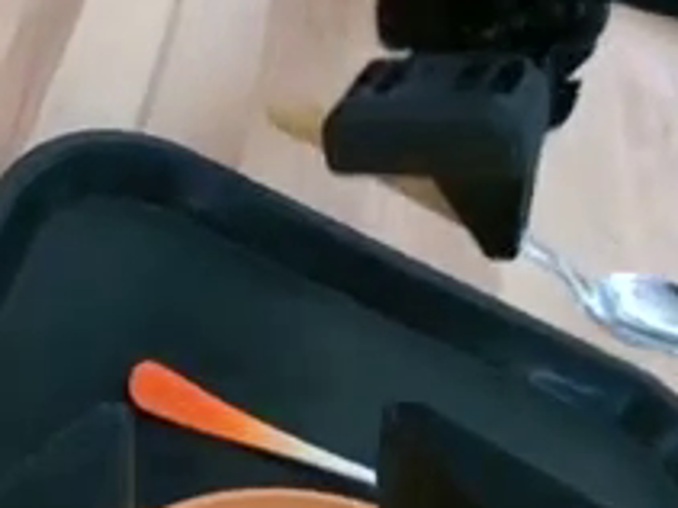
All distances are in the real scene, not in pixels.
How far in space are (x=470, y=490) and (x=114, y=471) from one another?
2.9 centimetres

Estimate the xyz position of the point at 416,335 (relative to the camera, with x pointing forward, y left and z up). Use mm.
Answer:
(464, -31, -35)

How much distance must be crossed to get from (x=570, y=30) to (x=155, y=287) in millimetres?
187

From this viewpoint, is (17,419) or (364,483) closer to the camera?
(17,419)

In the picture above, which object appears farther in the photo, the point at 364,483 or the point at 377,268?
the point at 377,268

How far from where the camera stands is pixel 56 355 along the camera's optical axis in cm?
36.6

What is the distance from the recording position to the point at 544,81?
10.99 inches

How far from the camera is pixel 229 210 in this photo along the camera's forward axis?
43.8cm

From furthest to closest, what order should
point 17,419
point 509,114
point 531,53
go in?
point 17,419 > point 531,53 > point 509,114

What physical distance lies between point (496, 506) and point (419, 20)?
0.777ft

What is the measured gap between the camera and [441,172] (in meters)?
0.279

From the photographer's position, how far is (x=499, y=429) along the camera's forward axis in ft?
1.490

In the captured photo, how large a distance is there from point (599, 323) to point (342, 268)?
14.6 cm

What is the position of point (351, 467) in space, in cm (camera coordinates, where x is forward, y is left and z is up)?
(40.0, -0.3, -8.1)

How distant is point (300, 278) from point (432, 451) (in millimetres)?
358

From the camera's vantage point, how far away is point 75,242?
0.399 m

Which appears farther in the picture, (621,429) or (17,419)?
(621,429)

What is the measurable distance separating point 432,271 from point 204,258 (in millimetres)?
105

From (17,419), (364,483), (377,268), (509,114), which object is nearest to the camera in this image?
(509,114)

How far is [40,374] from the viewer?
35.8 cm

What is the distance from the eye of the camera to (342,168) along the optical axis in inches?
11.28

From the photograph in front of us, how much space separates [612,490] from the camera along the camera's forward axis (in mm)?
462

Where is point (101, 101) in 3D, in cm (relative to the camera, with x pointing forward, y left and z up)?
(45.7, 10.7, 6.9)
